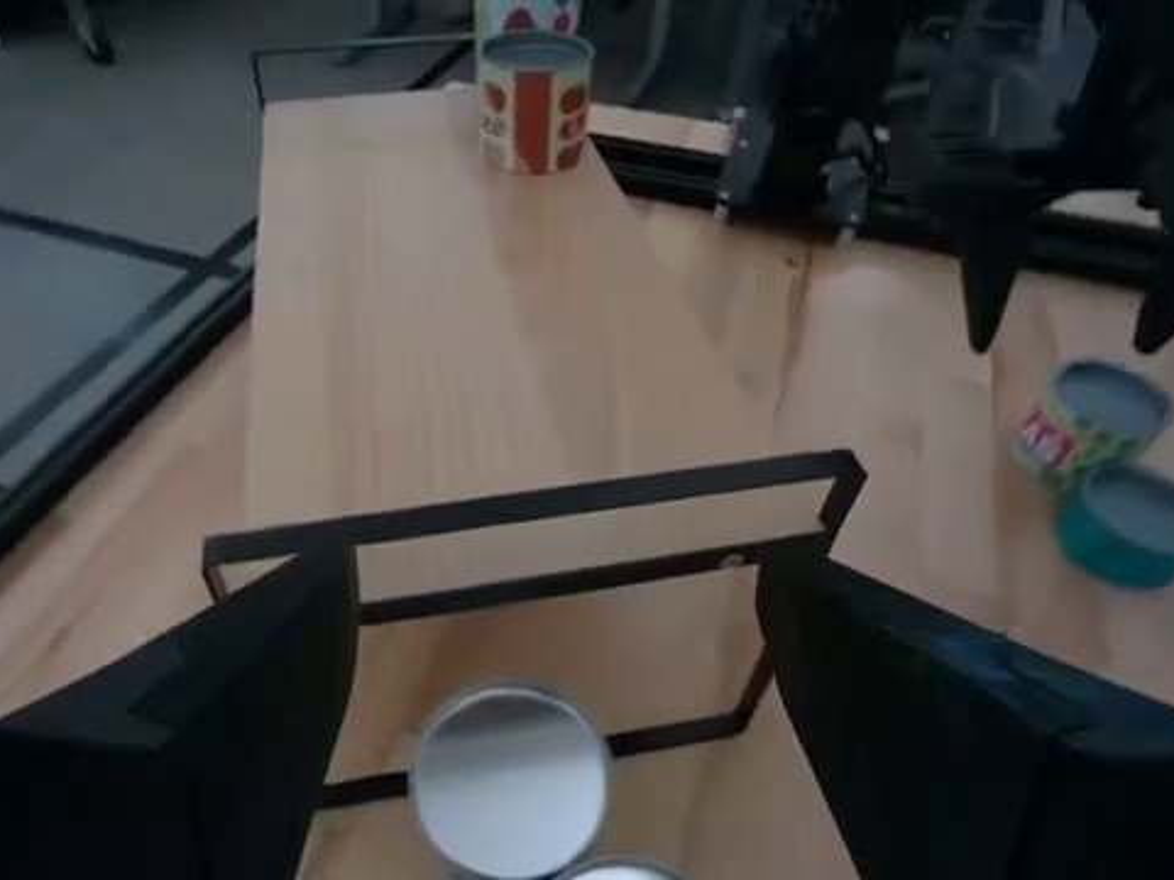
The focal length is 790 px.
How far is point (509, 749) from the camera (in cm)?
27.3
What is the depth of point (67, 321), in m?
2.026
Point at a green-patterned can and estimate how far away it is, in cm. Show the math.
Position in the image: (1099, 419)
Edges: (1052, 486), (1131, 371)
Span in pixels = √((1131 - 1052)² + (486 - 371)²) = 140 px
True span ≈ 8.3 cm
Distance = focal length · true span / span in pixels = 790 · 8.3 / 140 = 46.8 cm
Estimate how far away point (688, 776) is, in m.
0.359
